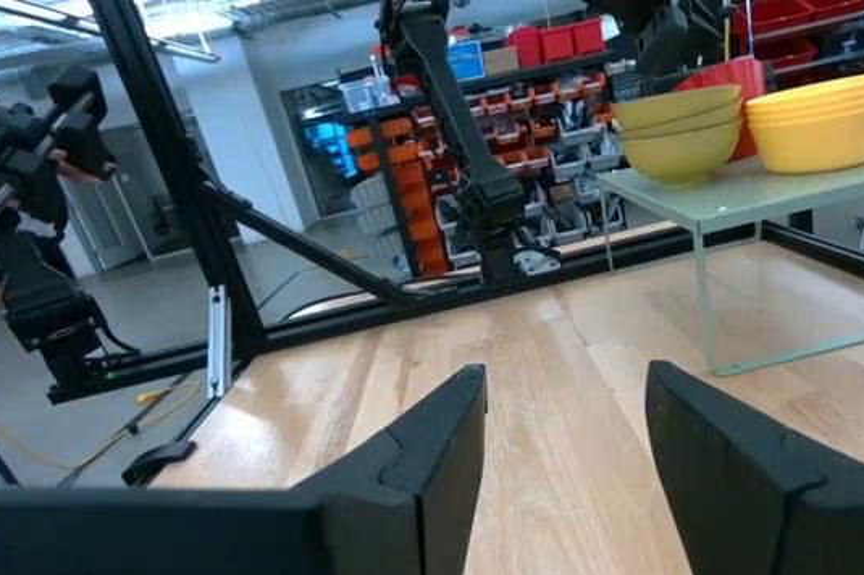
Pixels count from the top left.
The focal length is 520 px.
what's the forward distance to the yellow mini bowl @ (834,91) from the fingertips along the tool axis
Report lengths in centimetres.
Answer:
32.9 cm.
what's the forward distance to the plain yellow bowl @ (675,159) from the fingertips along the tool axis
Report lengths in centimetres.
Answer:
39.7 cm.
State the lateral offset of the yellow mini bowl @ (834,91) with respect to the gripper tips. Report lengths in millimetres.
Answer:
For the yellow mini bowl @ (834,91): 236 mm right.
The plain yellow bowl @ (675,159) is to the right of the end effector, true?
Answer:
yes
